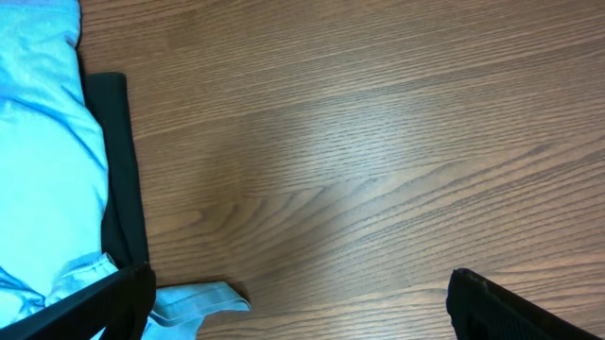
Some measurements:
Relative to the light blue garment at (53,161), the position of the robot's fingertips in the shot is lower.
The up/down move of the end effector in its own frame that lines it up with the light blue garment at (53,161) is 5.2 cm down.
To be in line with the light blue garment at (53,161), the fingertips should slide 24.8 cm left.
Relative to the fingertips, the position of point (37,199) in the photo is higher.
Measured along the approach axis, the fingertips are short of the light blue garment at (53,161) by 20.4 cm.
